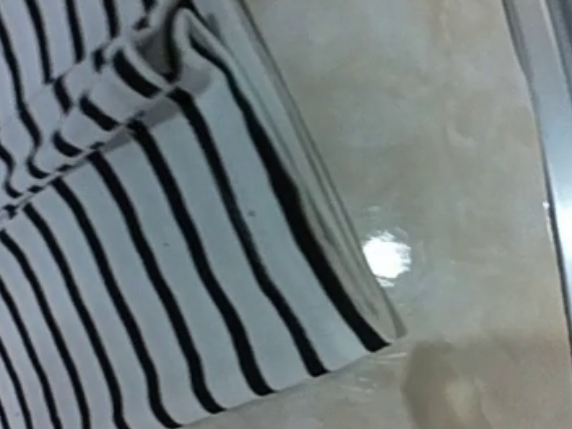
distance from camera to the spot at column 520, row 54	5 in
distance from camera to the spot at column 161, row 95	7 in
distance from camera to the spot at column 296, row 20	6 in
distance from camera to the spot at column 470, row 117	5 in
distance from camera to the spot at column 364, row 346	6 in
